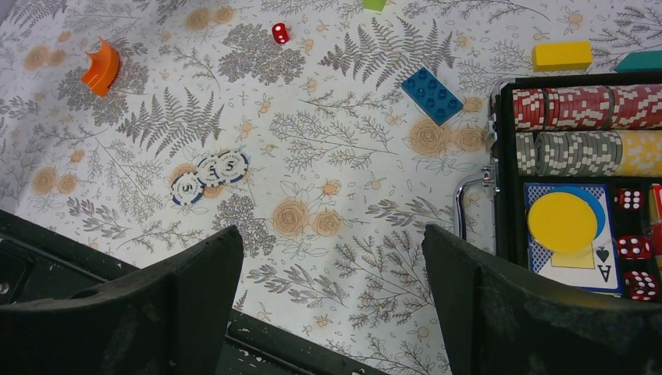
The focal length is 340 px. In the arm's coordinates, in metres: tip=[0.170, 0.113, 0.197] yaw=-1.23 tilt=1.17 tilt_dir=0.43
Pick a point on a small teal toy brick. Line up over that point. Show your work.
Small teal toy brick: at (424, 87)
Spot straight below the gripper: (377, 264)
Gap right in the image ≈ 0.060 m
Gap up in the image ≈ 0.185 m
Image right, in the arm's axes = (cos(yaw), sin(yaw)) = (cos(-1.23), sin(-1.23)) = (0.334, -0.942)
Image up, in the arm's axes = (-sin(yaw), cos(yaw)) = (0.942, 0.334)
Move = gap right × image right + gap up × image up = 0.060 × (0.334, -0.942) + 0.185 × (0.942, 0.334) = (0.194, 0.005) m
New position = tip + move = (0.170, 0.113) + (0.194, 0.005) = (0.364, 0.118) m
Length of the move = √(0.194² + 0.005²) = 0.194 m
Lined up already (within 0.02 m)? 0.194 ≥ 0.02, so no
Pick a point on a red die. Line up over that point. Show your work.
Red die: at (642, 285)
Spot straight below the gripper: (377, 264)
Gap right in the image ≈ 0.207 m
Gap up in the image ≈ -0.024 m
Image right, in the arm's axes = (cos(yaw), sin(yaw)) = (cos(-1.23), sin(-1.23)) = (0.334, -0.942)
Image up, in the arm's axes = (-sin(yaw), cos(yaw)) = (0.942, 0.334)
Move = gap right × image right + gap up × image up = 0.207 × (0.334, -0.942) + (-0.024) × (0.942, 0.334) = (0.047, -0.203) m
New position = tip + move = (0.170, 0.113) + (0.047, -0.203) = (0.217, -0.090) m
Length of the move = √(0.047² + (-0.203)²) = 0.208 m
Lined up already (within 0.02 m)? 0.208 ≥ 0.02, so no
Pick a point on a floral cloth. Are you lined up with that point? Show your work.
Floral cloth: at (357, 169)
Spot straight below the gripper: (377, 264)
Gap right in the image ≈ -0.018 m
Gap up in the image ≈ 0.100 m
Image right, in the arm's axes = (cos(yaw), sin(yaw)) = (cos(-1.23), sin(-1.23)) = (0.334, -0.942)
Image up, in the arm's axes = (-sin(yaw), cos(yaw)) = (0.942, 0.334)
Move = gap right × image right + gap up × image up = -0.018 × (0.334, -0.942) + 0.100 × (0.942, 0.334) = (0.088, 0.050) m
New position = tip + move = (0.170, 0.113) + (0.088, 0.050) = (0.258, 0.163) m
Length of the move = √(0.088² + 0.050²) = 0.101 m
Lined up (within 0.02 m)? 0.101 ≥ 0.02, so no
